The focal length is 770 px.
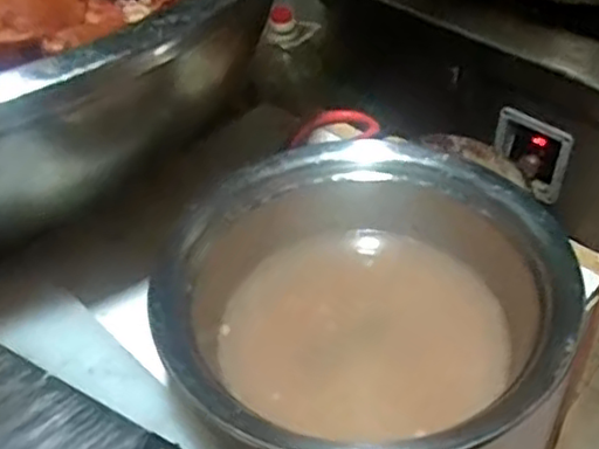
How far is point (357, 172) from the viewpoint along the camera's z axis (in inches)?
21.76

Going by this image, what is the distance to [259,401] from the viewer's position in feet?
1.614

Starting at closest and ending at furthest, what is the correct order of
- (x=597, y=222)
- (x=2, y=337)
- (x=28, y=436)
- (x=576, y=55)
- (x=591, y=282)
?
(x=28, y=436) → (x=2, y=337) → (x=591, y=282) → (x=576, y=55) → (x=597, y=222)

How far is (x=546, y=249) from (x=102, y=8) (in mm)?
432

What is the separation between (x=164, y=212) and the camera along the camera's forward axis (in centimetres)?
72.9

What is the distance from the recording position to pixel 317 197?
55.5cm

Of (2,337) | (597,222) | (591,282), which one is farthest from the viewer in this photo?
(597,222)

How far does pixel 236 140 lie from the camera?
726 millimetres

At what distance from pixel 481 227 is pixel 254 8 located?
9.70 inches

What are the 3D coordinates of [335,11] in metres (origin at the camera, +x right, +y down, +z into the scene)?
(0.067, -0.399, 1.427)

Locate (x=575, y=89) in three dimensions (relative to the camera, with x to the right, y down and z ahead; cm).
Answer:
(43.6, -21.4, 119.4)

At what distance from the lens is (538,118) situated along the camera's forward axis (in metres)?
1.284

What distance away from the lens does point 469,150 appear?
1274mm

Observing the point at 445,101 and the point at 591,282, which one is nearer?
the point at 591,282

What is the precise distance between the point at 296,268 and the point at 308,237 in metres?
0.025

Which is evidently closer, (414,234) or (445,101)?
(414,234)

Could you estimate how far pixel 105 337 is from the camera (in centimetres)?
52.9

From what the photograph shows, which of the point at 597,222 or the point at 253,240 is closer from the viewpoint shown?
the point at 253,240

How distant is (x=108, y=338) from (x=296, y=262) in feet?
0.456

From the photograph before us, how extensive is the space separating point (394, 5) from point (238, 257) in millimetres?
901

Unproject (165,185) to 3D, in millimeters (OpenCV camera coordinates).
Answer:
(-125, -37, 721)

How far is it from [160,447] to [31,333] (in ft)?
0.462

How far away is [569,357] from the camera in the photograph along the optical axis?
41.7 cm
